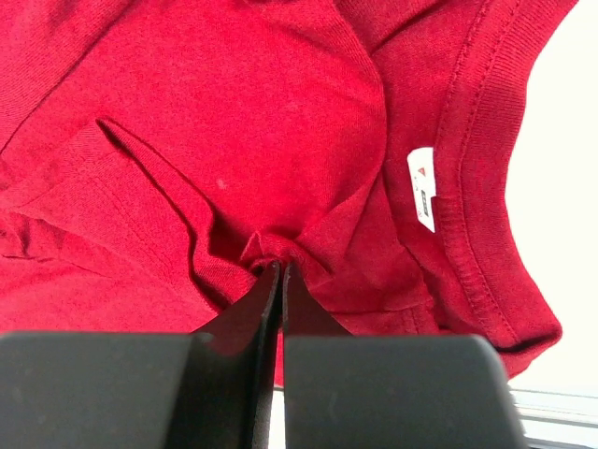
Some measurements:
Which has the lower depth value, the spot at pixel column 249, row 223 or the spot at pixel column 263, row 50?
the spot at pixel column 263, row 50

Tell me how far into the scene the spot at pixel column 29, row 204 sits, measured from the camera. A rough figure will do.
170 mm

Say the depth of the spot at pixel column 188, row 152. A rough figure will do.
153 mm

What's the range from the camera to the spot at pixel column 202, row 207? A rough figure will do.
162 mm

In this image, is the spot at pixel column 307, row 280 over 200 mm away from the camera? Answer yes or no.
no

